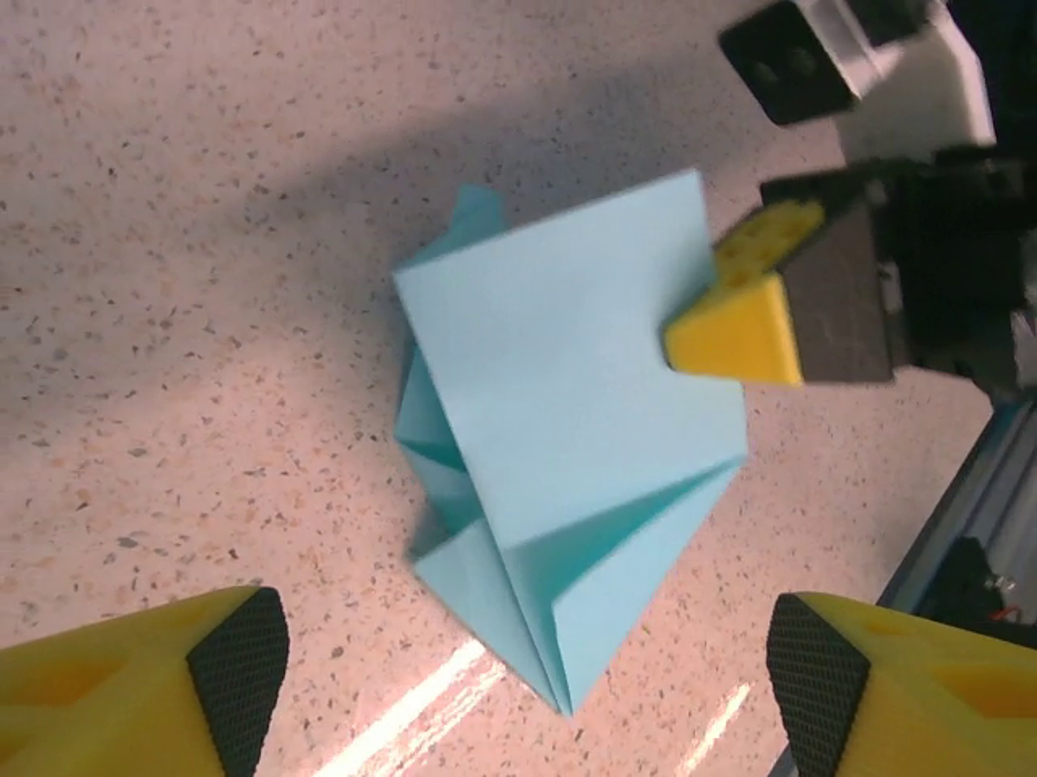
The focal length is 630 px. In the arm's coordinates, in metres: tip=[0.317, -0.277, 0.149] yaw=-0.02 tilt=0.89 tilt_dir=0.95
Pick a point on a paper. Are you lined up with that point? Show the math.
Paper: at (571, 460)
Spot straight below the gripper: (285, 568)
Offset right in the picture ≈ 0.067 m
Offset up in the picture ≈ 0.034 m
Picture right, in the arm's axes = (cos(yaw), sin(yaw)) = (cos(-0.02), sin(-0.02)) = (1.000, -0.020)
Picture up, in the arm's axes = (-sin(yaw), cos(yaw)) = (0.020, 1.000)
Move = offset right × picture right + offset up × picture up = 0.067 × (1.000, -0.020) + 0.034 × (0.020, 1.000) = (0.068, 0.033) m
Goal = tip + move = (0.317, -0.277) + (0.068, 0.033) = (0.385, -0.244) m
Length of the move = √(0.068² + 0.033²) = 0.076 m
Lined up (within 0.02 m)? 0.076 ≥ 0.02, so no
